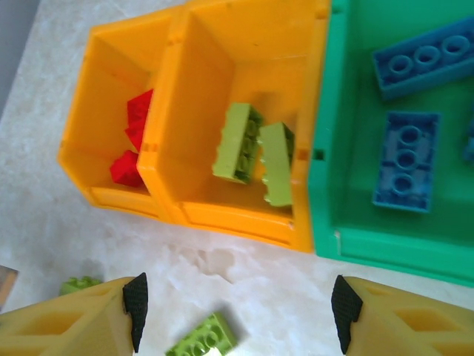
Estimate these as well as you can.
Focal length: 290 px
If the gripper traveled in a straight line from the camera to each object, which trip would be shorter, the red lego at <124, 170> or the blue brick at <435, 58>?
the blue brick
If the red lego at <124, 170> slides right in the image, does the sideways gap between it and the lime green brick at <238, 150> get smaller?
yes
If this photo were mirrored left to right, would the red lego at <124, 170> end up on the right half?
yes
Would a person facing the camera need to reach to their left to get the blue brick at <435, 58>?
yes
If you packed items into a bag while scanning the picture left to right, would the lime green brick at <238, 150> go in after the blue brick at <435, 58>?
no
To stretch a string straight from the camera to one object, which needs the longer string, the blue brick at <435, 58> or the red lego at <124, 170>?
the red lego
